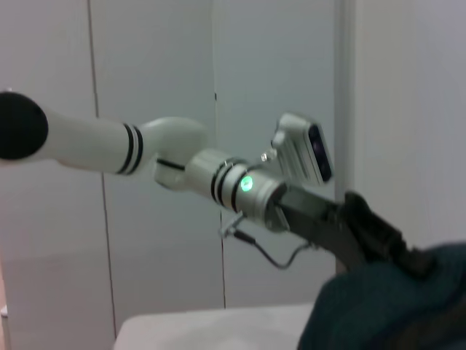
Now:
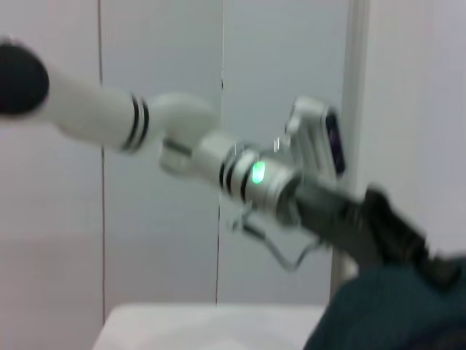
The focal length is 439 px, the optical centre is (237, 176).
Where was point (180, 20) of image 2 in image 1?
[170, 38]
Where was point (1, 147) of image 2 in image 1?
[3, 173]
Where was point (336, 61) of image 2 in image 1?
[326, 67]
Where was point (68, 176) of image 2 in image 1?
[71, 198]
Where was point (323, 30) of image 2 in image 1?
[311, 38]
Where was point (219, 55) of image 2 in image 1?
[211, 68]
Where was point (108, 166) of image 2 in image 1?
[109, 185]
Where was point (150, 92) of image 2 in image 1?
[146, 110]
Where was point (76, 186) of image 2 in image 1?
[79, 206]
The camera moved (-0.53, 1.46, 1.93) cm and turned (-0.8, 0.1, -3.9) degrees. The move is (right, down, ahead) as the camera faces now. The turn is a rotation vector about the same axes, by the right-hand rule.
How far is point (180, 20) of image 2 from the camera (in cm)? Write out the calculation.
Same point in image 1: (170, 38)
Lens distortion: small
Without the rotation = (170, 38) rotated by (0.8, -0.1, 3.9) degrees = (179, 27)
Shift in y = 27 - 20 = 7 px, too small to triangulate
Depth by eye: about 148.7 cm
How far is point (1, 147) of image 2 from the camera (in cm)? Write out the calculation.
Same point in image 1: (3, 173)
Lens distortion: small
Without the rotation = (3, 173) rotated by (0.8, -0.1, 3.9) degrees = (3, 151)
Shift in y = 151 - 147 = 4 px, too small to triangulate
Depth by eye: about 153.2 cm
